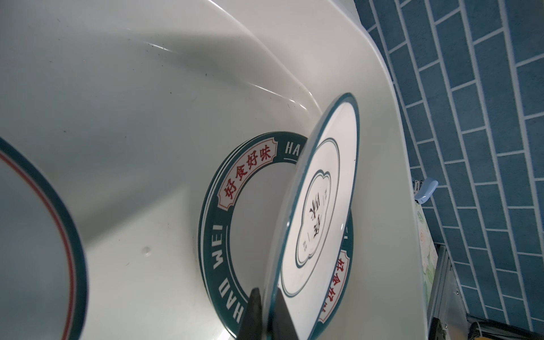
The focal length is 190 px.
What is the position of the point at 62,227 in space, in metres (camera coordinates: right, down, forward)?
(-0.096, 0.018, 0.090)

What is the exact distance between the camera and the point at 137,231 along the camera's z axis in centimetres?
12.8

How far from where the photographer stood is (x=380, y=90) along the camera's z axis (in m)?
0.198

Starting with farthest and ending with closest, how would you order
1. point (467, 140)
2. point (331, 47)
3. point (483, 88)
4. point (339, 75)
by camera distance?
point (467, 140) > point (483, 88) > point (339, 75) > point (331, 47)

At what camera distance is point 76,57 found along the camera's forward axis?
0.378 feet

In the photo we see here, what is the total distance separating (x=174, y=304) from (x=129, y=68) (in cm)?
15.7

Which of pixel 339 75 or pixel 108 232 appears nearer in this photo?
pixel 108 232

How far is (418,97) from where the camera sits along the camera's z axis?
44.5 centimetres

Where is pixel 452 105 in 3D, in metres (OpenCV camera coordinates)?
(0.407, -0.163, 0.414)

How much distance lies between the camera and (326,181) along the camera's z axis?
146 mm

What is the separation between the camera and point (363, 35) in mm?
168

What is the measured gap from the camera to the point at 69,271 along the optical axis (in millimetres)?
91

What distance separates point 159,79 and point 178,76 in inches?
0.57

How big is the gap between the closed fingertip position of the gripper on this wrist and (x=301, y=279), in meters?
0.069

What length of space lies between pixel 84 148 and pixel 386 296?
0.292 metres

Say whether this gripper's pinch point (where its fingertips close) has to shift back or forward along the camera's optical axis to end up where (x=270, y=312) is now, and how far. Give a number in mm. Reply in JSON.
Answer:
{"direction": "back", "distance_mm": 17}

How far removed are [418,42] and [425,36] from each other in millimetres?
13

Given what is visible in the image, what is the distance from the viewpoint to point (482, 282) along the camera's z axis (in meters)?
0.553

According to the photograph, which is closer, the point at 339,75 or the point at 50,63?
the point at 50,63

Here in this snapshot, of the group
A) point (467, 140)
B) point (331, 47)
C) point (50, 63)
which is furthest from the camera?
point (467, 140)

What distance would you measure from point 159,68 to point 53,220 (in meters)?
0.112

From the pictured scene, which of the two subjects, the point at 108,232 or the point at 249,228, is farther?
the point at 249,228

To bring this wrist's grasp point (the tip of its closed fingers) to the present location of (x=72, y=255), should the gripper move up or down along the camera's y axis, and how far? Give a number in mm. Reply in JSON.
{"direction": "up", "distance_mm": 20}

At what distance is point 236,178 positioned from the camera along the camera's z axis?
0.155 metres

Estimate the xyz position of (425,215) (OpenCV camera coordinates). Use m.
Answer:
(0.481, 0.083, 0.568)

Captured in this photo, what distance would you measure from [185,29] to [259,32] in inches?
2.18

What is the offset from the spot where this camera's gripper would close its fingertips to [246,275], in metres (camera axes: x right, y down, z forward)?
(-0.014, 0.018, 0.065)
